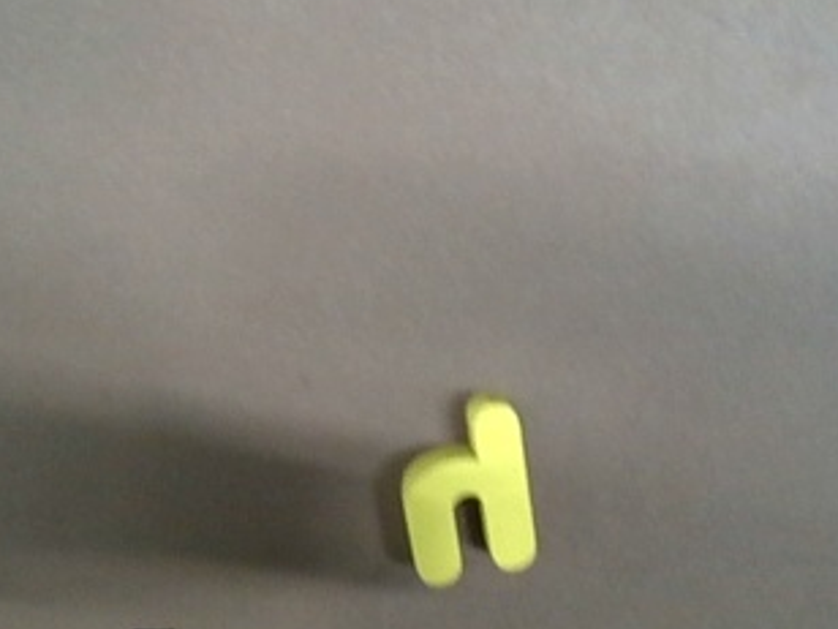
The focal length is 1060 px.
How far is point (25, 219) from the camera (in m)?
0.177
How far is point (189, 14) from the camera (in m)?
0.172
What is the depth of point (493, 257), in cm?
19.1
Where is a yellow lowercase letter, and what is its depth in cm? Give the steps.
Pixel: (474, 491)
Edge pixels: (400, 501), (530, 482)
Size in pixels = sqrt((530 - 400)**2 + (501 - 482)**2) = 131 px
Real size ~ 2.4 cm
Distance from the camera = focal length * real size / size in pixels = 1060 * 2.4 / 131 = 19.4 cm
